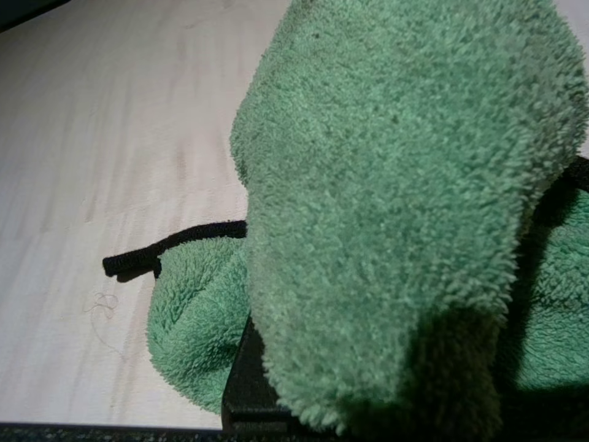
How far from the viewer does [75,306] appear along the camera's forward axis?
6.39 inches

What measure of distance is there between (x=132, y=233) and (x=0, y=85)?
228 millimetres

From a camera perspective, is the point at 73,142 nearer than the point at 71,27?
Yes

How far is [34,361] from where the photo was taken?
0.158 meters

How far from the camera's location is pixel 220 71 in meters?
0.189

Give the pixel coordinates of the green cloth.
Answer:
[393, 202]

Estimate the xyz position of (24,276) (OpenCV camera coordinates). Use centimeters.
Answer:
(-12.6, 2.6, 18.5)

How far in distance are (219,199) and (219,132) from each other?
3.4cm

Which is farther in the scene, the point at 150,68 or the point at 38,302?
the point at 150,68

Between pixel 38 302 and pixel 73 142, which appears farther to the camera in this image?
pixel 73 142

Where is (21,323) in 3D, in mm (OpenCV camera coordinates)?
(-119, 45, 172)

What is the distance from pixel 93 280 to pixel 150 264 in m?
0.032

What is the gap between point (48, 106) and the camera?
9.80 inches

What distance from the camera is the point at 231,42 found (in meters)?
0.195

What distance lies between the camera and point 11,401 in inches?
6.07

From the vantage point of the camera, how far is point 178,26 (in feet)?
0.733

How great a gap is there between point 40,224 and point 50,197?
0.015 meters

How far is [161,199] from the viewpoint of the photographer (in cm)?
16.8
